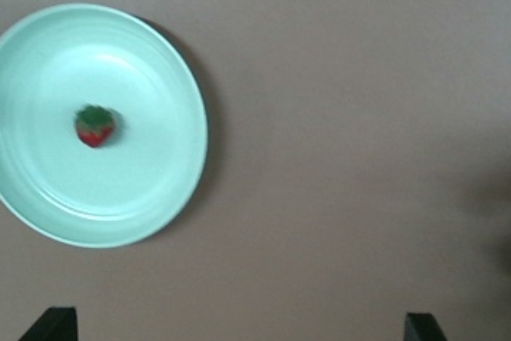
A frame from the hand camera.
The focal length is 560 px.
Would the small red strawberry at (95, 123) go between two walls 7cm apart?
yes
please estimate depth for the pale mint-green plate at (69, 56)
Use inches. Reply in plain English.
The pale mint-green plate at (69, 56) has a depth from the camera of 18.1in.
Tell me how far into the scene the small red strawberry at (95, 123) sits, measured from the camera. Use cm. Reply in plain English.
The distance between the lens and the small red strawberry at (95, 123) is 44.1cm.
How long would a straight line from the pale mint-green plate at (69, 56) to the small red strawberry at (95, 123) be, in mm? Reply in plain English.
The segment joining the pale mint-green plate at (69, 56) and the small red strawberry at (95, 123) has a length of 65mm.
